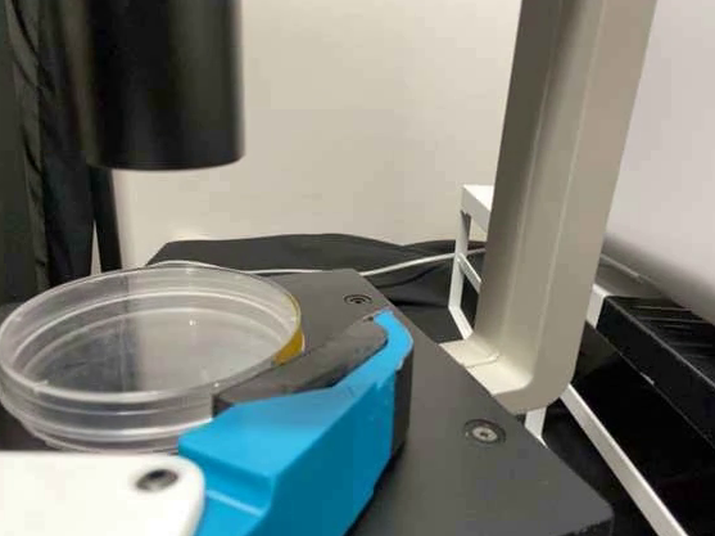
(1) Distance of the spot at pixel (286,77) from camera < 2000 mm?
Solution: yes
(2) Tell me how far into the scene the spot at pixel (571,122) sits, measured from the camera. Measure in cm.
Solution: 19.2 cm
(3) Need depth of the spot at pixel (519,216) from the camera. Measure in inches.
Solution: 8.6 in
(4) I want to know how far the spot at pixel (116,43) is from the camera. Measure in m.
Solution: 0.117 m
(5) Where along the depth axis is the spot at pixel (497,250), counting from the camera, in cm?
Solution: 23.2 cm
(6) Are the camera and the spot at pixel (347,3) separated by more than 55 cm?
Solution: yes
